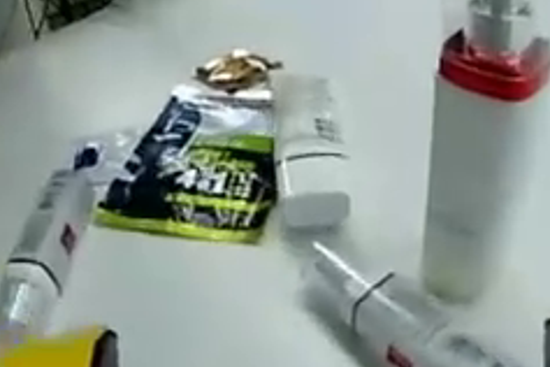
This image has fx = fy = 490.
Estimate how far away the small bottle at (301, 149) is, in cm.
29.4
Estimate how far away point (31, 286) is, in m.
0.214
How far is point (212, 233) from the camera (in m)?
0.275
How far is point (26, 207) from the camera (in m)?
0.302
